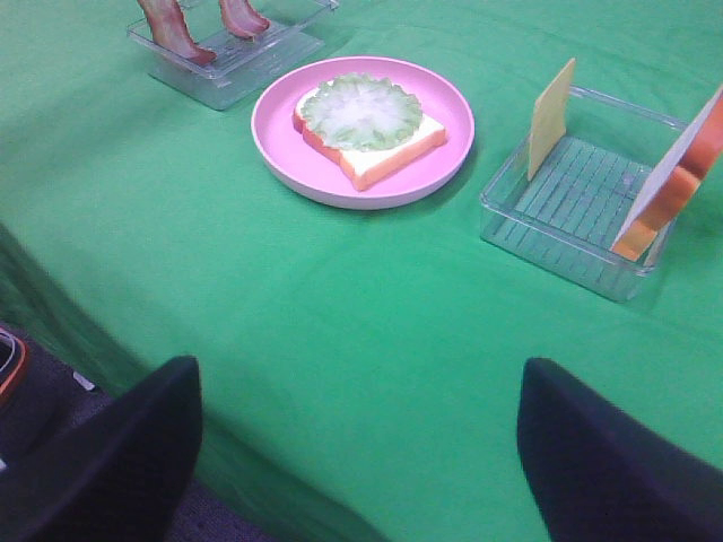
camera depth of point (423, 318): 0.411 metres.
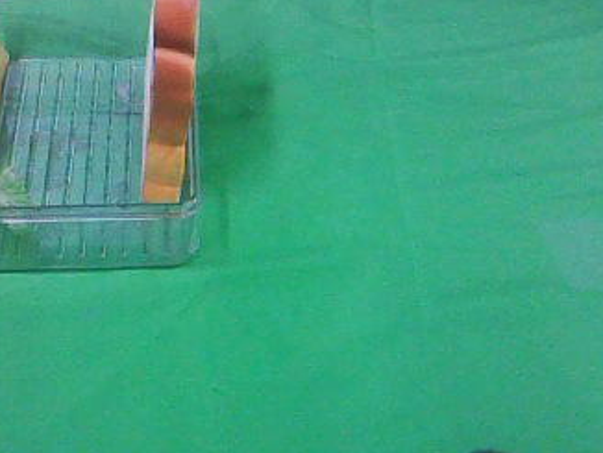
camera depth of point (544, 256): 0.474 metres.
